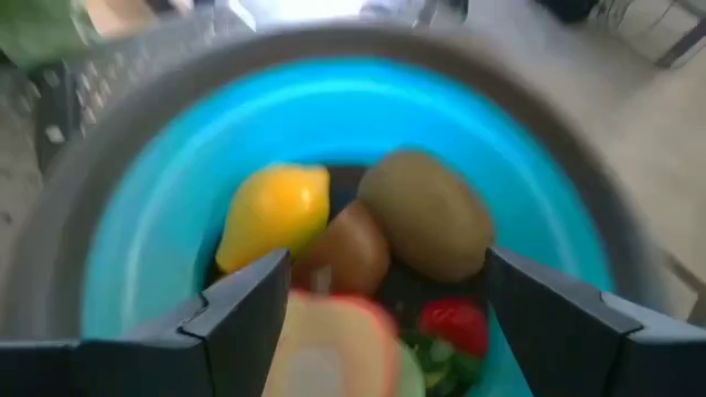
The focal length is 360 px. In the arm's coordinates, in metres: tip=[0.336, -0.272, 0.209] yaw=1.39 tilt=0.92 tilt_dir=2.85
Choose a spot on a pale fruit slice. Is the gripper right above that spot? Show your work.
Pale fruit slice: at (331, 351)
Where the gripper would land: (371, 297)
Gap right in the picture ≈ -0.017 m
Gap up in the picture ≈ -0.023 m
Picture right, in the arm's axes = (cos(yaw), sin(yaw)) = (cos(1.39), sin(1.39)) = (0.180, 0.984)
Picture up, in the arm's axes = (-sin(yaw), cos(yaw)) = (-0.984, 0.180)
Move = gap right · picture right + gap up · picture up = -0.017 · (0.180, 0.984) + (-0.023) · (-0.984, 0.180) = (0.020, -0.021) m
Goal = tip + move = (0.336, -0.272) + (0.020, -0.021) = (0.356, -0.293) m
Length of the move = √(0.020² + (-0.021)²) = 0.029 m
Lined up (within 0.02 m)? 0.029 ≥ 0.02, so no
